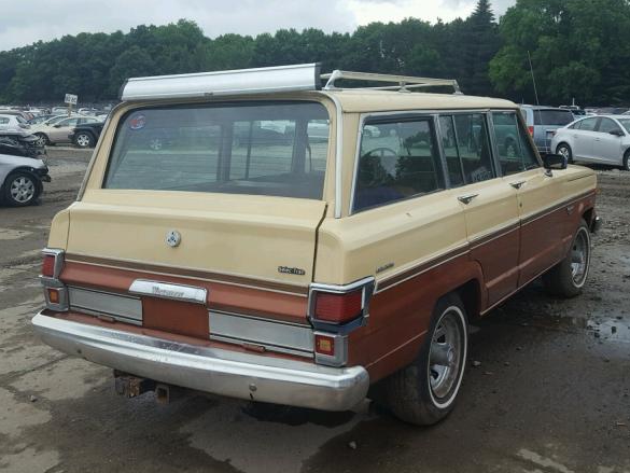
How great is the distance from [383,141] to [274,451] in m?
1.77

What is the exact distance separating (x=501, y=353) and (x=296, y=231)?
8.54ft

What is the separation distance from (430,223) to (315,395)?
1.19 metres

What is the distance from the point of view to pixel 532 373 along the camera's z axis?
4.62 metres

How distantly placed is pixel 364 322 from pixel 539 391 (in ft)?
6.15

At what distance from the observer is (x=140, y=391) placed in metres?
3.54

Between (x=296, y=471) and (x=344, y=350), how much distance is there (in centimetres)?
86

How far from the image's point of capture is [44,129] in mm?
31557

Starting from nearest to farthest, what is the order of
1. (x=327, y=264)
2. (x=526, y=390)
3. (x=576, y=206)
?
(x=327, y=264) < (x=526, y=390) < (x=576, y=206)

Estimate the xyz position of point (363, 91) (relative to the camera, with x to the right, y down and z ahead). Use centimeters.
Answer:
(28, -84, 390)

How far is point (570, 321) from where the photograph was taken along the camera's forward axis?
5.68 metres

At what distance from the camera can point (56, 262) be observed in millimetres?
3713

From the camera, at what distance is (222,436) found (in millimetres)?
3788

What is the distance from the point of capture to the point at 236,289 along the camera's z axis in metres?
3.18

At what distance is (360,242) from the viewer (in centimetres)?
304

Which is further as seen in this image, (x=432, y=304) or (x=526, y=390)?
(x=526, y=390)

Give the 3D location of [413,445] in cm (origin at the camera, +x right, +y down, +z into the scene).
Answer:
(53, 114, 365)

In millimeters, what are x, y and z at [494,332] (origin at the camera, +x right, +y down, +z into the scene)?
(1466, 781, 5466)

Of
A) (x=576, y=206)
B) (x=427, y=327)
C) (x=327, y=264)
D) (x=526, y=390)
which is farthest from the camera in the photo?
(x=576, y=206)

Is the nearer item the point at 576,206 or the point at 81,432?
the point at 81,432

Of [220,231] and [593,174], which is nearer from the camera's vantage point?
[220,231]

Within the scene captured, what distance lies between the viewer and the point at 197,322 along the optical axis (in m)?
3.31

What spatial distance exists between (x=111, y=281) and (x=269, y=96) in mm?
1283
